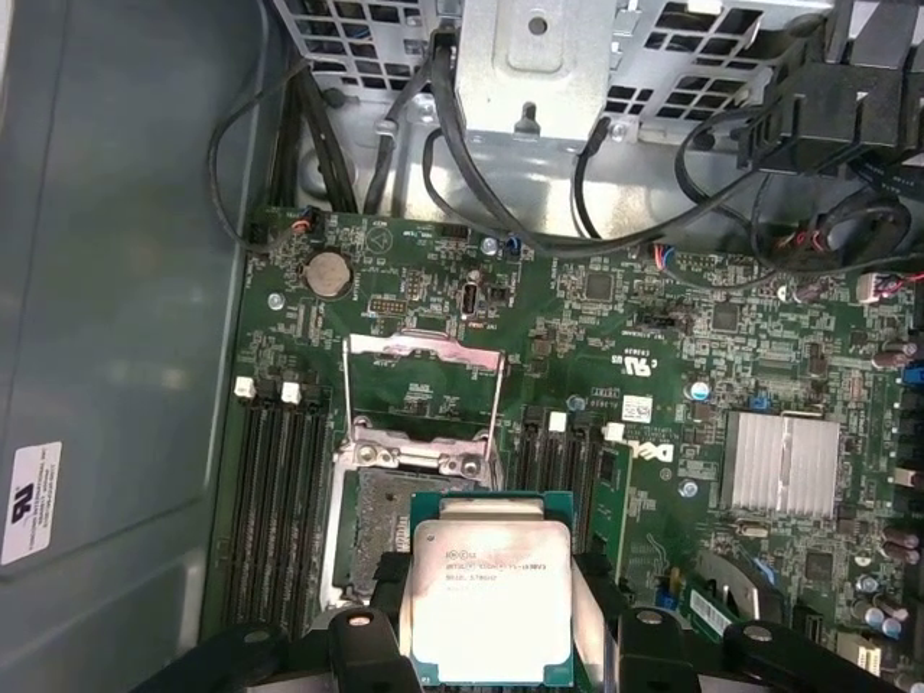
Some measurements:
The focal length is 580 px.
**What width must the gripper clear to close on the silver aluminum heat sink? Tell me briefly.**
Measured across, the silver aluminum heat sink comes to 47 millimetres.

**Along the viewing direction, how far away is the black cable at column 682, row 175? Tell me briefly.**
The z-distance from the camera to the black cable at column 682, row 175 is 248 millimetres.

